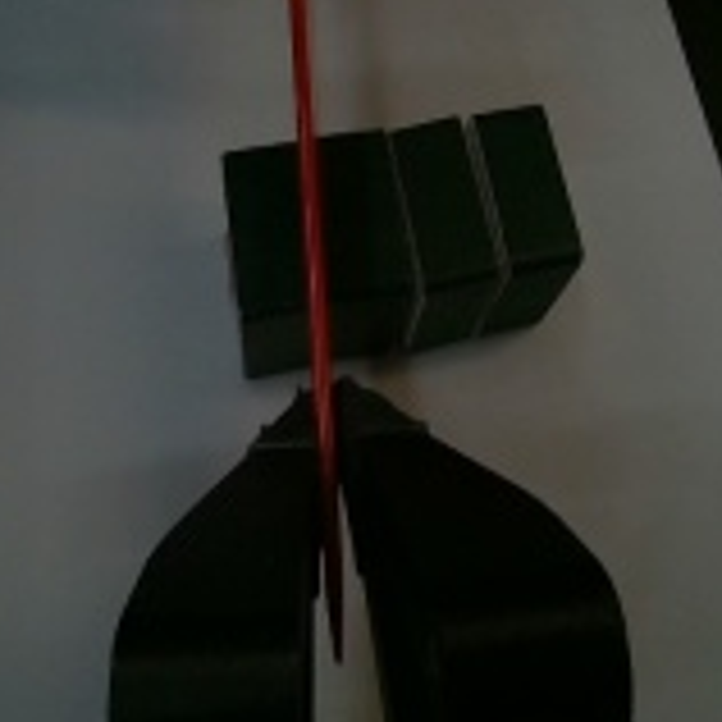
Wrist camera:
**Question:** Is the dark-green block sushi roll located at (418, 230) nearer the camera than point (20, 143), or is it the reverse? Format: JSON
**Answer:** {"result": "dark-green block sushi roll located at (418, 230)"}

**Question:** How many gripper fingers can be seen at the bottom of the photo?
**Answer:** There are two gripper fingers.

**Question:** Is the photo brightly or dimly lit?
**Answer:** The photo is dimly lit, with the dark objects showing little detail.

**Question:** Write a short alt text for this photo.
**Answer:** A black gripper with a thin red strip between its fingers, held over a dark green block on a pale surface.

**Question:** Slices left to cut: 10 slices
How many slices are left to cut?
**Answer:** There are 10 slices left to cut.

